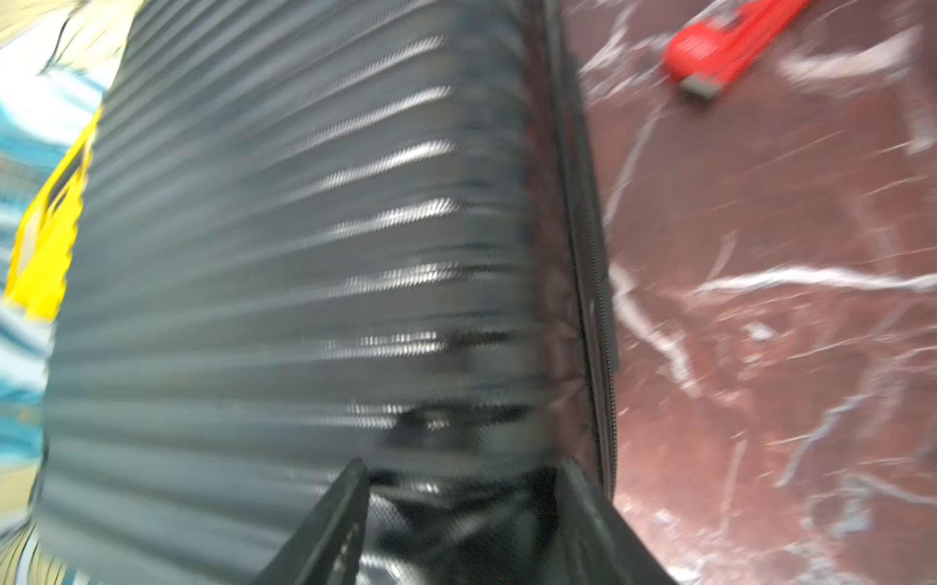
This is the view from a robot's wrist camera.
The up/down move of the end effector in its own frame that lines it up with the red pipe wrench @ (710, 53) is 12.7 centimetres up.
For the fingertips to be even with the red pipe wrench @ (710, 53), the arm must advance 24.7 centimetres.
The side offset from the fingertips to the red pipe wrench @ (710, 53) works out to 19.4 centimetres right.
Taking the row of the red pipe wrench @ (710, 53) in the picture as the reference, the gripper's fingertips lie below it.
